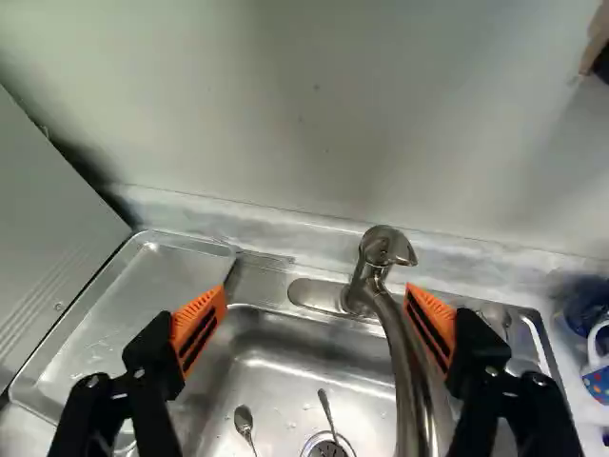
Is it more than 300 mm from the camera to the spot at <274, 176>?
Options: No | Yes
Yes
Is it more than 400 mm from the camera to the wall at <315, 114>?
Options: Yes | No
No
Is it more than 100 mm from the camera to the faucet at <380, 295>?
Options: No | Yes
Yes
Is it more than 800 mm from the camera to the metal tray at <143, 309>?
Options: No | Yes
No
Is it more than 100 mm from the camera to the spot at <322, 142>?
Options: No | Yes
Yes
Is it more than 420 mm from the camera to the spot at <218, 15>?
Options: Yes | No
No
